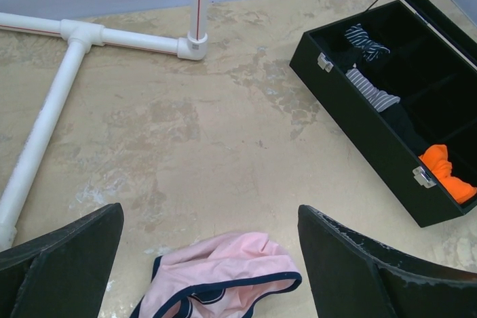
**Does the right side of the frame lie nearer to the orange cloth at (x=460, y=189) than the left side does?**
Yes

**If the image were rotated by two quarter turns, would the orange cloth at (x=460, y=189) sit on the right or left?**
Left

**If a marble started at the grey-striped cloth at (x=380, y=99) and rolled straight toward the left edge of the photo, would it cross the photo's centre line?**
Yes

